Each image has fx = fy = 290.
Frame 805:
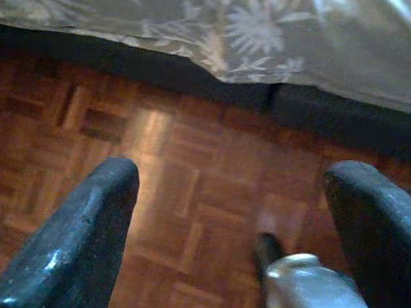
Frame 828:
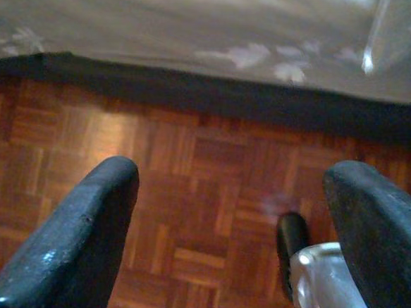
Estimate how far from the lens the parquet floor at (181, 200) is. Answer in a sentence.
The depth of the parquet floor at (181, 200) is 668 millimetres.

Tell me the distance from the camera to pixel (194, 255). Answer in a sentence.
From the lens, pixel (194, 255) is about 657 millimetres away.

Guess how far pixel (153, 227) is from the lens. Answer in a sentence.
From the look of it, pixel (153, 227) is 667 millimetres from the camera.

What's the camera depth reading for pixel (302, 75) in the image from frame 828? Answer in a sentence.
The distance between the lens and pixel (302, 75) in the image from frame 828 is 357 millimetres.

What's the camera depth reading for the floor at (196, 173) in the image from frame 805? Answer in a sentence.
The floor at (196, 173) in the image from frame 805 is at a depth of 733 millimetres.

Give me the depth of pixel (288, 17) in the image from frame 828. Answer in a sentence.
In camera coordinates, pixel (288, 17) in the image from frame 828 has a depth of 268 millimetres.

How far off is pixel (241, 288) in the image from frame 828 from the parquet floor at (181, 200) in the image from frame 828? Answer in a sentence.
Measured in 3D, the distance from the parquet floor at (181, 200) in the image from frame 828 to pixel (241, 288) in the image from frame 828 is 246 millimetres.

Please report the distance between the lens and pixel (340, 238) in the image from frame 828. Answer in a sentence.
Measured from the camera, pixel (340, 238) in the image from frame 828 is 89 millimetres away.

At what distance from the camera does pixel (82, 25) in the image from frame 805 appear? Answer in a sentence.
Looking through the camera, pixel (82, 25) in the image from frame 805 is about 485 millimetres away.

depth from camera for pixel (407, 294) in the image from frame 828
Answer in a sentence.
Pixel (407, 294) in the image from frame 828 appears at a camera distance of 59 millimetres.

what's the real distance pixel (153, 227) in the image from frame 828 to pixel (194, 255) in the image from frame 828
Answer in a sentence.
Going straight from pixel (153, 227) in the image from frame 828 to pixel (194, 255) in the image from frame 828 covers 116 millimetres.

